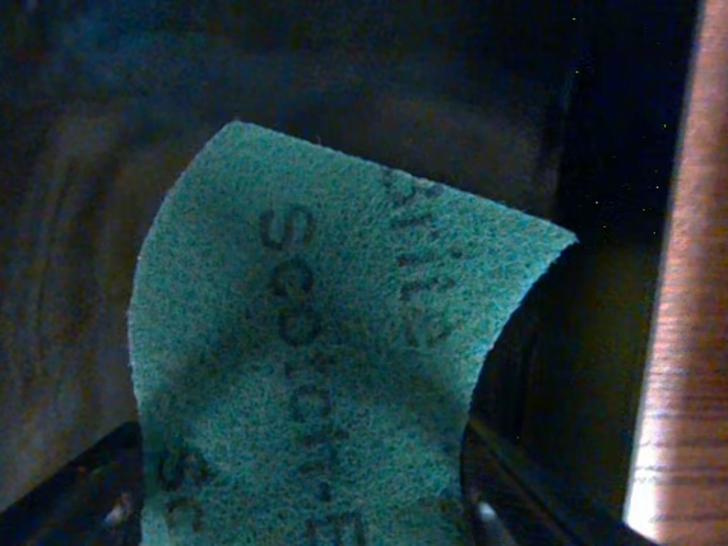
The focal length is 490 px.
Q: How much more must the gripper move forward for its fingers to be level with the sponge at (335, 275)? (Unit: centimeters) Use a full sentence.
A: For the fingertips to be even with the sponge at (335, 275), the arm must advance 1.1 centimeters.
Q: Tool frame: the sponge at (335, 275)'s up/down offset from the tool axis? (Unit: centimeters) Use a full sentence.
A: From the hand camera's perspective, the sponge at (335, 275) is offset from the gripper centerline by 3.2 centimeters up.
Q: What's the horizontal offset of the sponge at (335, 275) from the tool tip in this view? (Unit: centimeters) Use a full sentence.
A: The side-to-side move that centers the gripper on the sponge at (335, 275) is 0.7 centimeters right.
